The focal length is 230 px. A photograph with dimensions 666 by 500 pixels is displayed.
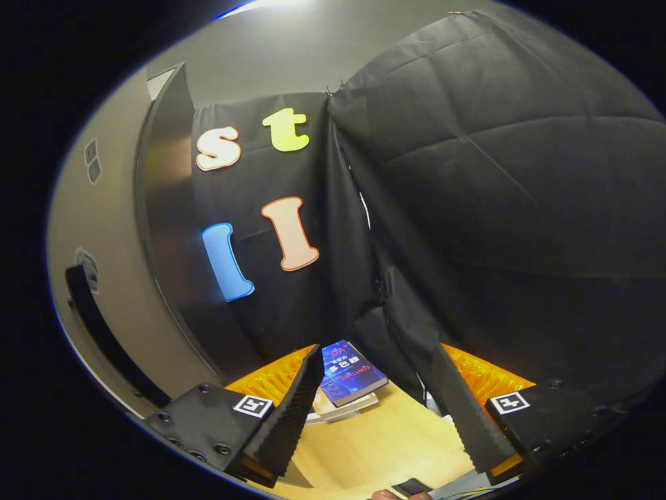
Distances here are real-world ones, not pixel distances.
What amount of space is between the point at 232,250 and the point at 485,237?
765mm

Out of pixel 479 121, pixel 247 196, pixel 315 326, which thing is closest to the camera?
pixel 479 121

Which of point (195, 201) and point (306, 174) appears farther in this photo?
point (306, 174)

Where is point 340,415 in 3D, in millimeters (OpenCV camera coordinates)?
(-11, 484, 428)

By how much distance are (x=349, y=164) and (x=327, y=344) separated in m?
0.87

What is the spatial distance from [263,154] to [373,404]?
1.05m

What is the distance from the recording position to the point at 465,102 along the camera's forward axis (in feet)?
1.15

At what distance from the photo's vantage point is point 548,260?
0.30 m

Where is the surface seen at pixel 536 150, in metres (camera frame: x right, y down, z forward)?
(0.386, -0.237, 0.257)

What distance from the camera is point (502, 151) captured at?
32.6cm

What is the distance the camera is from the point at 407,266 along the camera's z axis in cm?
75.2

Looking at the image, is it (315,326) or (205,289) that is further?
(315,326)

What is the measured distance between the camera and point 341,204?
2.933 feet

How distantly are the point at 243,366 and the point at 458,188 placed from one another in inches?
27.28

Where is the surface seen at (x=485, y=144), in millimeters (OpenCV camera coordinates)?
(321, -274, 356)

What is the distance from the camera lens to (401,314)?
822mm

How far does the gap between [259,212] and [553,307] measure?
963 millimetres

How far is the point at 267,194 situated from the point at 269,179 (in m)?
0.07

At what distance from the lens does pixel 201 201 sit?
686mm

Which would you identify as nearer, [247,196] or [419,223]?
[419,223]

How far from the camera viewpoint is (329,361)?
600mm

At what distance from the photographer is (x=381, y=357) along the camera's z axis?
887 mm

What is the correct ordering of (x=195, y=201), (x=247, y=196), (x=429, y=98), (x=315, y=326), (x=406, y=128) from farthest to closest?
(x=315, y=326) > (x=247, y=196) > (x=195, y=201) > (x=406, y=128) > (x=429, y=98)
